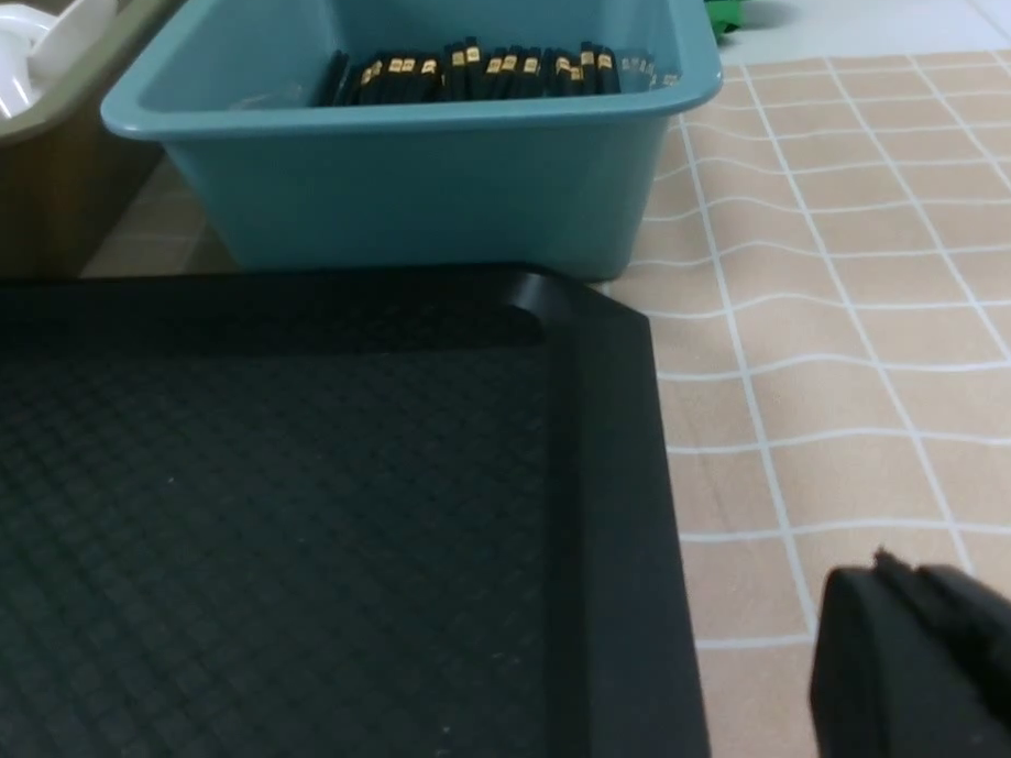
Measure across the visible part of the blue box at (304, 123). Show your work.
True size ≈ 20.1 cm
Edge pixels: (106, 123), (667, 123)
Size in pixels = 667 − 106 = 561 px
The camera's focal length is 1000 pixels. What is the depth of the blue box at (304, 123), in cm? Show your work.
Distance from the camera = focal length × true size / size in pixels = 1000 × 20.1 / 561 = 35.8 cm
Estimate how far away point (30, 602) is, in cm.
29.5
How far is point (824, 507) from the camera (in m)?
0.31
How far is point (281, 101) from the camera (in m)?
0.52
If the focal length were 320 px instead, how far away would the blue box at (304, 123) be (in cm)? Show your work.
Distance from the camera = focal length × true size / size in pixels = 320 × 20.1 / 561 = 11.5 cm
